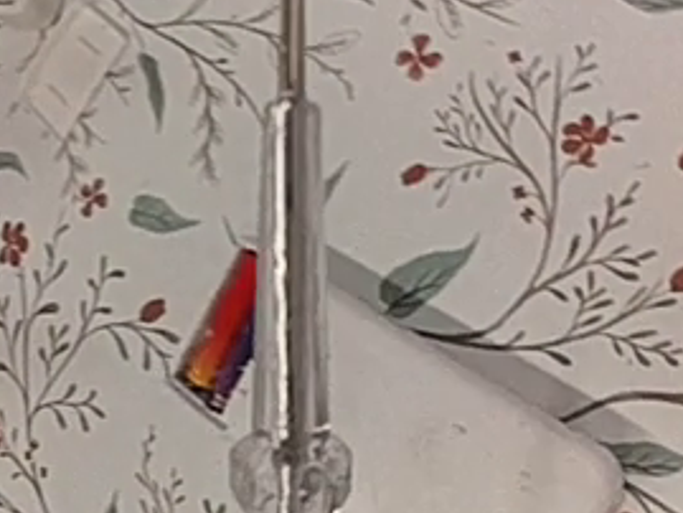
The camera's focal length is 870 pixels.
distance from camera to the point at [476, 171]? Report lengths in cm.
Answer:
Around 24 cm.
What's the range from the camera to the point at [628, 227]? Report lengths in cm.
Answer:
Around 21 cm.
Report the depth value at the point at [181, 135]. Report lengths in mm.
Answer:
Around 291 mm.
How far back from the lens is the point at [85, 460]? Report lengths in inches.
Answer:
Around 11 in.
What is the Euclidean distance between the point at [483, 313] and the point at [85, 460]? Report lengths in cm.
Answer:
Around 15 cm.
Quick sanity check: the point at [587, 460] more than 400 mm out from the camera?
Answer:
Nope.
